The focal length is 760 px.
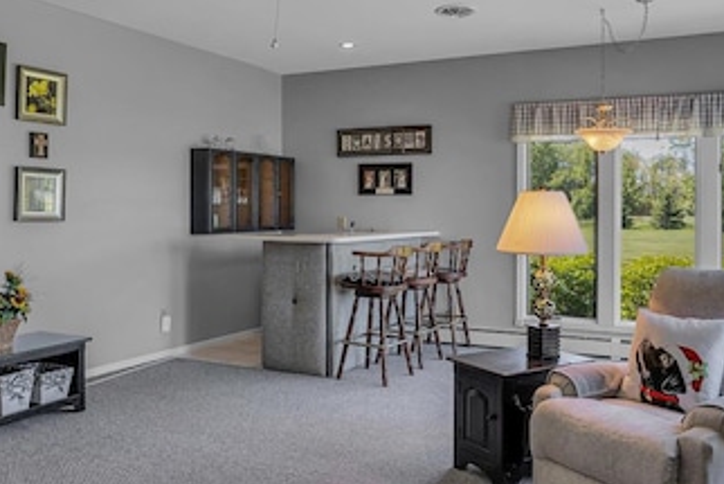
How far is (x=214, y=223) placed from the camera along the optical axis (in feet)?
21.4

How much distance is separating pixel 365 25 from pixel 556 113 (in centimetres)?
183

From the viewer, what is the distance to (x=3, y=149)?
4.90m

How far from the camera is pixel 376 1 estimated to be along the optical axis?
5.01m

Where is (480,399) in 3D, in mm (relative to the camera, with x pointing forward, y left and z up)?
(3479, -543, -715)

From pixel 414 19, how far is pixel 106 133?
2416mm

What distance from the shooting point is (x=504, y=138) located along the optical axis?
6663mm

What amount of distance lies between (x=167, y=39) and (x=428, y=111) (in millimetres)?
2396

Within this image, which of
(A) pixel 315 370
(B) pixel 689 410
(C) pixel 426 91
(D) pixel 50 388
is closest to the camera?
(B) pixel 689 410

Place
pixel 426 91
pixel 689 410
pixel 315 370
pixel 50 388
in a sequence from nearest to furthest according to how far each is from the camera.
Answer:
1. pixel 689 410
2. pixel 50 388
3. pixel 315 370
4. pixel 426 91

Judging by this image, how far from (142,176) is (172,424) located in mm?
2267

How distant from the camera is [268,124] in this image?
7543 mm

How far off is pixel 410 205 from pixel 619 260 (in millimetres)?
1966

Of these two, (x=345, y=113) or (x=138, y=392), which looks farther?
(x=345, y=113)

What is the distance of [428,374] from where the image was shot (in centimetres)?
565

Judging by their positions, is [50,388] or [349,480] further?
[50,388]

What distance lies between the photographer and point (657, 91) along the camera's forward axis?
19.8 feet

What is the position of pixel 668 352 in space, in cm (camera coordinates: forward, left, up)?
(300, -122, -44)

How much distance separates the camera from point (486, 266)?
677 cm

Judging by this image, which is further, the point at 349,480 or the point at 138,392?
the point at 138,392

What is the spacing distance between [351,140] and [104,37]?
102 inches

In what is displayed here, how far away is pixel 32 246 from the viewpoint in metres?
5.10

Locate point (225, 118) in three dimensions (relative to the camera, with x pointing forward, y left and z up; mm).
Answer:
(6871, 1221, 1124)
